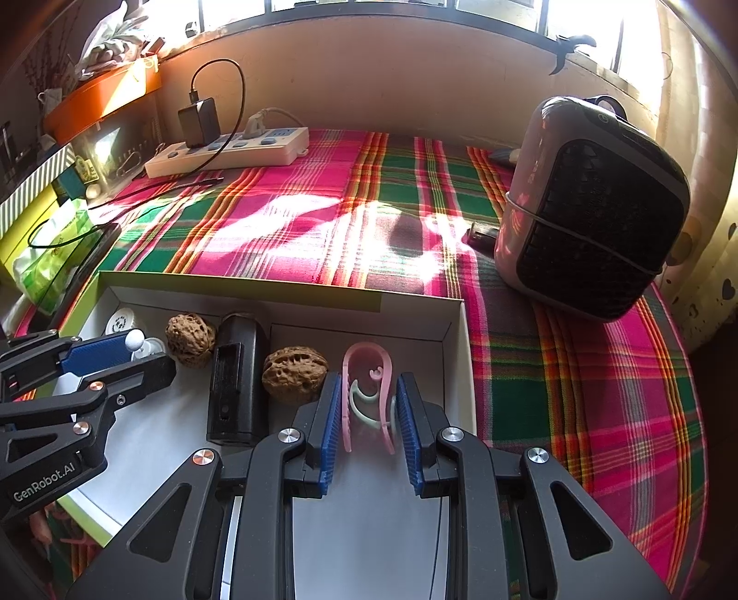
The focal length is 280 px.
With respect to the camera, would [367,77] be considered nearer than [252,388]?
No

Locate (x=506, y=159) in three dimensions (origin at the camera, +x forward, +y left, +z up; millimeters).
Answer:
(302, -183, 198)

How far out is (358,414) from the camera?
11.3cm

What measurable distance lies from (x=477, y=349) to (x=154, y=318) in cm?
20.5

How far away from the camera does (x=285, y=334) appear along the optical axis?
147mm

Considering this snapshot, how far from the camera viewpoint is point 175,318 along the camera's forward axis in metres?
0.120

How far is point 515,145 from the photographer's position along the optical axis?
34.0cm

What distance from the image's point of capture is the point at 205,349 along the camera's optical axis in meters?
0.122

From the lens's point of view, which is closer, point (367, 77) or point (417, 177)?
point (417, 177)

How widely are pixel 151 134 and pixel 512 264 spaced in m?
0.625

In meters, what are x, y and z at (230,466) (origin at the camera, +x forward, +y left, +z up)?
(0.067, 0.039, -0.045)

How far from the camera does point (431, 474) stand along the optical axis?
68 millimetres

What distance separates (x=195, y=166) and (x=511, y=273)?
0.377 metres

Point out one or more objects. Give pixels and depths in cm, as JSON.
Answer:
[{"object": "black rectangular block", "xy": [235, 383], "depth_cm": 11.1}, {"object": "pink clip", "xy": [386, 396], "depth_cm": 11.4}]

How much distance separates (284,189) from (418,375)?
0.213 meters

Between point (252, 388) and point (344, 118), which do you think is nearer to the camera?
point (252, 388)

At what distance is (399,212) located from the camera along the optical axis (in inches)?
8.76

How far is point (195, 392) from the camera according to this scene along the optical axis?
127 mm
